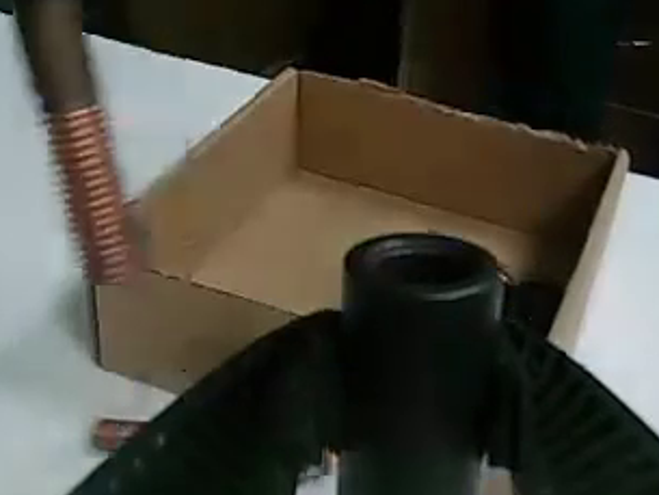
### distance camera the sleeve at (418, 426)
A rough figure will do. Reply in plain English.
The sleeve at (418, 426) has a depth from the camera of 13 centimetres.

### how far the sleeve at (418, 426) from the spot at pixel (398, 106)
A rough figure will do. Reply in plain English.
The real-world distance between the sleeve at (418, 426) and the spot at pixel (398, 106) is approximately 33 centimetres.

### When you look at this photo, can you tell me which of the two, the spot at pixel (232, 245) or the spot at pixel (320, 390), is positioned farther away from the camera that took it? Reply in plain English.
Of the spot at pixel (232, 245) and the spot at pixel (320, 390), the one sitting further away is the spot at pixel (232, 245).

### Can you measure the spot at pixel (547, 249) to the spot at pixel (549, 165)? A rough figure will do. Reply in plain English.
The segment joining the spot at pixel (547, 249) and the spot at pixel (549, 165) has a length of 4 centimetres.

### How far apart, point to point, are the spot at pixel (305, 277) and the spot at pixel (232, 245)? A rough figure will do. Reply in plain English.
The spot at pixel (232, 245) lies at a distance from the spot at pixel (305, 277) of about 4 centimetres.

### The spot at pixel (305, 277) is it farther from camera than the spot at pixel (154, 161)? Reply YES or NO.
NO

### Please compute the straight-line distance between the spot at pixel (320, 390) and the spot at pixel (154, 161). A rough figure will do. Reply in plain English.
Measured in 3D, the distance from the spot at pixel (320, 390) to the spot at pixel (154, 161) is 37 centimetres.

